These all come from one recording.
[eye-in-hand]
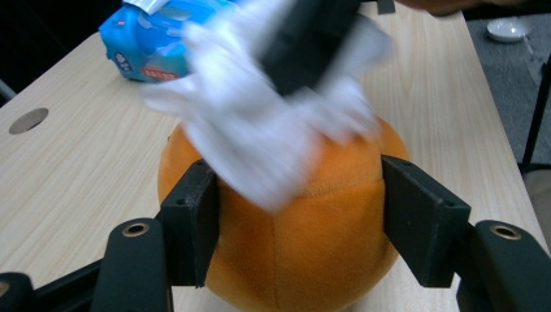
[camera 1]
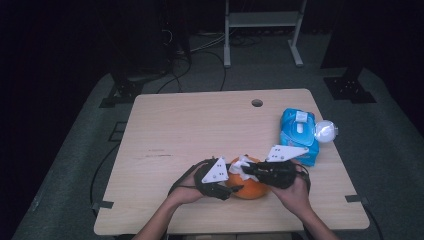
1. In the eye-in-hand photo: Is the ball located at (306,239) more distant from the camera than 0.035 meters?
Yes.
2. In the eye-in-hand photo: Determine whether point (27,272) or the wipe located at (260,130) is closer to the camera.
The wipe located at (260,130).
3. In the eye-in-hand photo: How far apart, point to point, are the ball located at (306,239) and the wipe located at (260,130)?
Approximately 0.035 meters.
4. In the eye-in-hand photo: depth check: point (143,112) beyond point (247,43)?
Yes.
